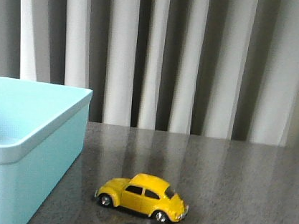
- What size is the beetle at (143, 197) along its longest edge? Report lengths in m.
- Roughly 0.107 m at its longest.
- the beetle at (143, 197), width
Report lengths in m.
- The beetle at (143, 197): about 0.047 m.
- How far is the beetle at (143, 197) from where the picture was taken? Report lengths in m.
- Approximately 0.405 m.
